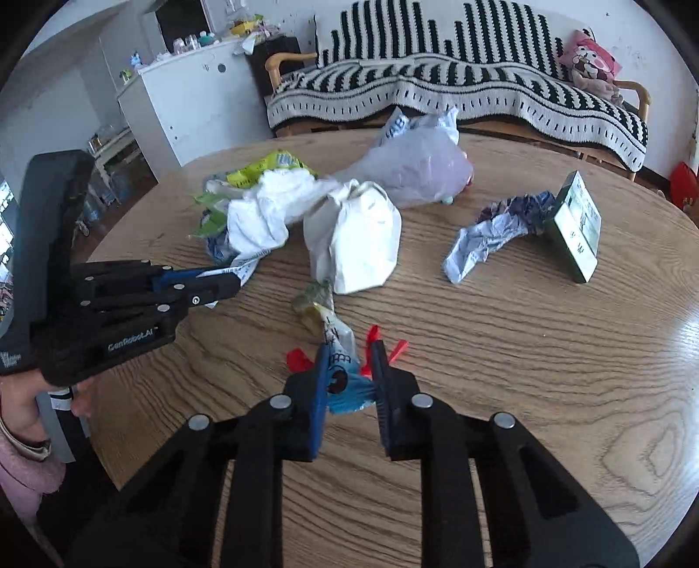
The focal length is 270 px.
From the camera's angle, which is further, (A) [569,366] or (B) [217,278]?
(B) [217,278]

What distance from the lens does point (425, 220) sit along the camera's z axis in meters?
0.219

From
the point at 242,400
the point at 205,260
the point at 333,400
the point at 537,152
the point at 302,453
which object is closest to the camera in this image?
the point at 302,453

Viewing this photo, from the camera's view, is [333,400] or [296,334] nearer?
[333,400]

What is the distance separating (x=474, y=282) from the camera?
0.560 feet

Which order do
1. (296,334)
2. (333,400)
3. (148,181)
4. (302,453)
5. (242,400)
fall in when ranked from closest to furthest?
1. (302,453)
2. (333,400)
3. (242,400)
4. (296,334)
5. (148,181)

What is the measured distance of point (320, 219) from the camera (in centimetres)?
17.0

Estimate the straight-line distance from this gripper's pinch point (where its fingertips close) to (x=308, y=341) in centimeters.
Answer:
4.7

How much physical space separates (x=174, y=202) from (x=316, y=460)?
1.503 feet

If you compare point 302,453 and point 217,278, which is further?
point 217,278

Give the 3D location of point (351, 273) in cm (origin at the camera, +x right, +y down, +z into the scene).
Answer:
(0.0, -0.8, 16.7)

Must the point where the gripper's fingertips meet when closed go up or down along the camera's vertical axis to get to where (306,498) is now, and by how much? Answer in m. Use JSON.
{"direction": "down", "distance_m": 0.075}

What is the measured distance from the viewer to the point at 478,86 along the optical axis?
0.649 m

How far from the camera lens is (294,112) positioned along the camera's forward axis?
3.168 feet

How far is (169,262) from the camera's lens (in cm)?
25.9

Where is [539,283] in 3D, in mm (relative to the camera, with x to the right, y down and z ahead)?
(135, -2, 158)

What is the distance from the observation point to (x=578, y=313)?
13.6 cm

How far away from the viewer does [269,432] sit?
0.064 meters

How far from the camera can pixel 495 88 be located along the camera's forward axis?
625mm

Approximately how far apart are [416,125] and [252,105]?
167.3 centimetres

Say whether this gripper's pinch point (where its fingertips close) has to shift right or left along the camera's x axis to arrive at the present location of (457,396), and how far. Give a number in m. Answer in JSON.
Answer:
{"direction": "right", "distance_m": 0.056}

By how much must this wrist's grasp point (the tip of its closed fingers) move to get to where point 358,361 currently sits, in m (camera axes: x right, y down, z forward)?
(0.002, -0.002, -0.011)

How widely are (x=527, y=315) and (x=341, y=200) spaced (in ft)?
0.463

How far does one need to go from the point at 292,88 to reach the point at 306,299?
3.758 ft

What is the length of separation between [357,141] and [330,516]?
0.416 meters

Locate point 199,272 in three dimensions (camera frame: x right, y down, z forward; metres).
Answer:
(-0.110, -0.010, 0.173)

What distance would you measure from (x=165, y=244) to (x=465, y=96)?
962 millimetres
